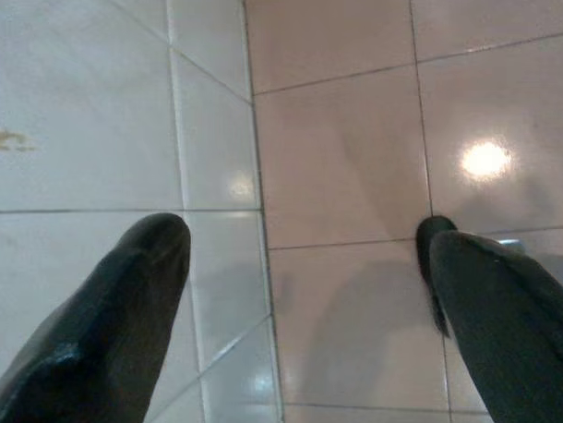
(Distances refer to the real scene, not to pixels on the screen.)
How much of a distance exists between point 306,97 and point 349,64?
0.09 m

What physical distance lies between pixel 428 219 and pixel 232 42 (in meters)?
0.44

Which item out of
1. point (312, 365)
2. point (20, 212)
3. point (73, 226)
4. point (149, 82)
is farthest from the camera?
point (312, 365)

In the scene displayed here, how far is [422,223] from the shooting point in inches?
24.82

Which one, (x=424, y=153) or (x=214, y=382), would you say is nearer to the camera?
(x=214, y=382)

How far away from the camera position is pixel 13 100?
0.803 feet

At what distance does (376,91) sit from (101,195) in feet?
1.60

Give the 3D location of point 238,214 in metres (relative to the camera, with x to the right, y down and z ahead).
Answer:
(-0.068, 0.005, 0.606)

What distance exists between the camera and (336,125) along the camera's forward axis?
66.4 cm

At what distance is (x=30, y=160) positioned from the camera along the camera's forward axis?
251 millimetres

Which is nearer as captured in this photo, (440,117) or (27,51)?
(27,51)

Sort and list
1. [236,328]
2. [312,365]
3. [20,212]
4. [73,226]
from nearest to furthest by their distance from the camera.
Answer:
[20,212] → [73,226] → [236,328] → [312,365]

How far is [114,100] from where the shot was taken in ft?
1.10

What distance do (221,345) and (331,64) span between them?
0.49 metres

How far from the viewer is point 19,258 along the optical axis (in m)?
0.24

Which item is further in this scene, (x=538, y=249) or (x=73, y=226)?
(x=538, y=249)

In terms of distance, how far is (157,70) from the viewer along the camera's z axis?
1.318 feet

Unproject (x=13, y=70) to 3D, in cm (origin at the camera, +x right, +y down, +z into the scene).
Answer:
(-17.3, -9.1, 24.7)

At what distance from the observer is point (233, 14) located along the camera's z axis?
2.062 ft

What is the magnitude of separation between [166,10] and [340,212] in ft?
1.32

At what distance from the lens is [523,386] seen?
6.5 cm

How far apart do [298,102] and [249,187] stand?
6.98 inches

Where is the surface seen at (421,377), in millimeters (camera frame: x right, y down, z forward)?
(235, 279, 627)
